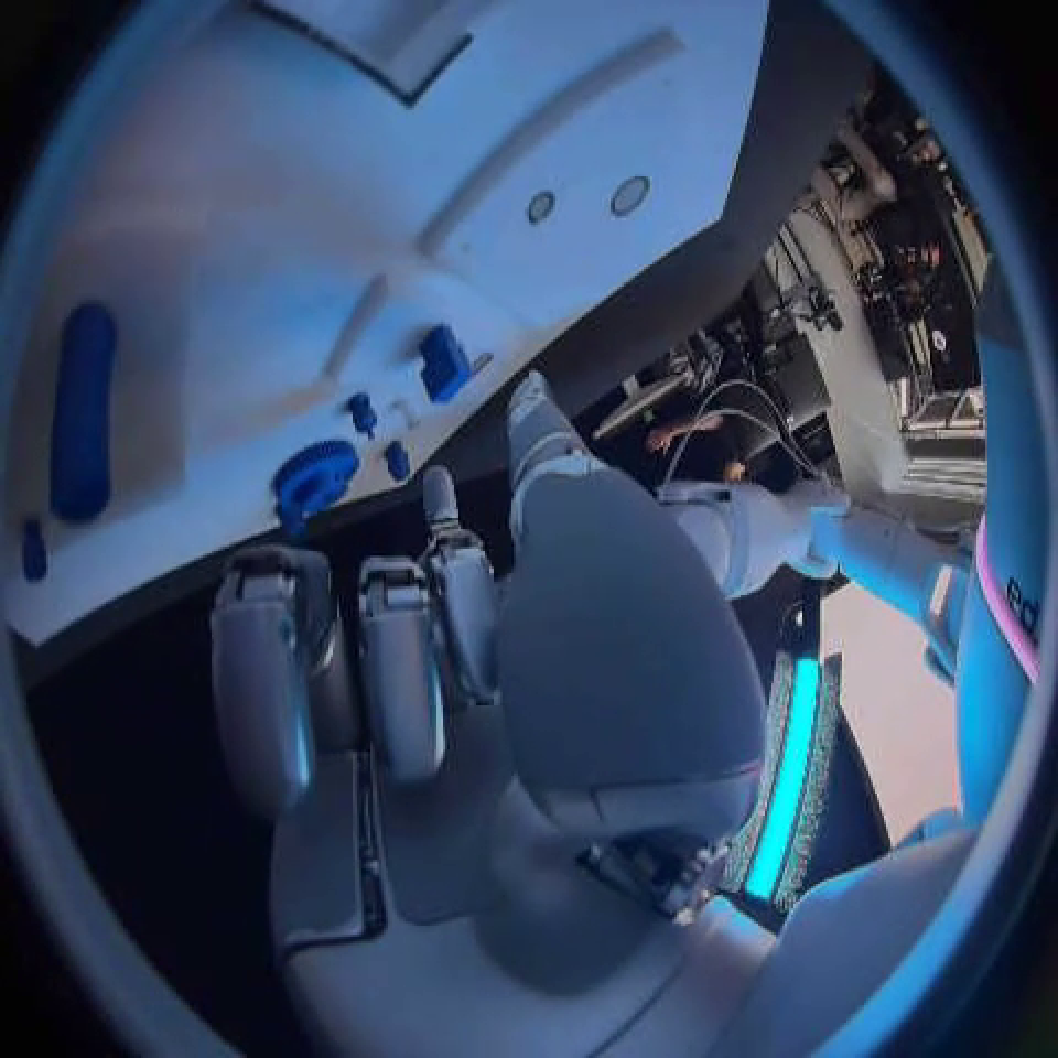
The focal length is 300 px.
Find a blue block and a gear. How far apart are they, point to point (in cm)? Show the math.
Blue block: at (446, 360), depth ≈ 13.4 cm
Gear: at (316, 472), depth ≈ 16.4 cm
Offset in the image plane ≈ 10.2 cm
Depth offset = 16.4 − 13.4 = 3.0 cm
Straight-line distance = √(offset in the image plane² + depth offset²) = √(10.2² + 3.0²) = 10.6 cm
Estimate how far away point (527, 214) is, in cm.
9.3
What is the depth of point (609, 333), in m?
0.287
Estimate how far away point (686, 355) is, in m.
1.361
